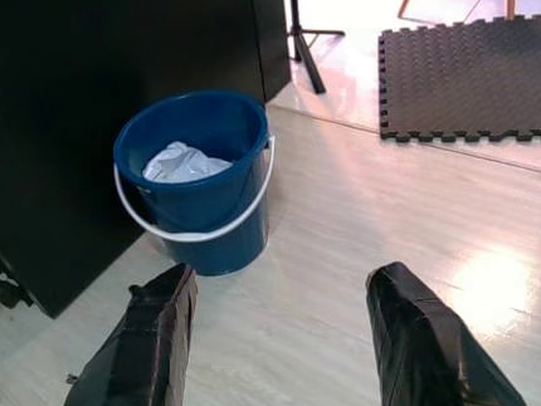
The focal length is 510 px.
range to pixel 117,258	103.4 centimetres.
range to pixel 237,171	80.9 centimetres.
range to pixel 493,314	84.9 centimetres.
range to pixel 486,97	123.2 centimetres.
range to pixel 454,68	133.0 centimetres.
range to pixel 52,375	86.4 centimetres.
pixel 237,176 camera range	81.5 centimetres.
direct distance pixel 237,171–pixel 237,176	1.0 centimetres.
